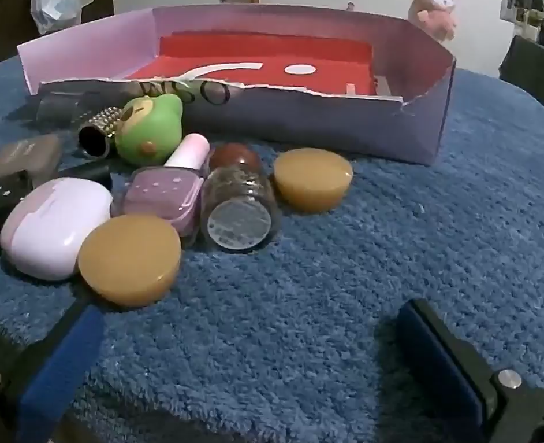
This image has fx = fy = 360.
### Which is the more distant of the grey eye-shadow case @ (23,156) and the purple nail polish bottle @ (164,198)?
It's the grey eye-shadow case.

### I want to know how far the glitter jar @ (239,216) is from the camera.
It's about 13.6 cm away.

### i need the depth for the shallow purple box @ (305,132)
About 20.5 cm from the camera.

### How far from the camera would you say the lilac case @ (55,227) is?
Maybe 11.7 cm.

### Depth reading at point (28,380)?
I'd estimate 6.2 cm.

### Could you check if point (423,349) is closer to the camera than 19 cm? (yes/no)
yes

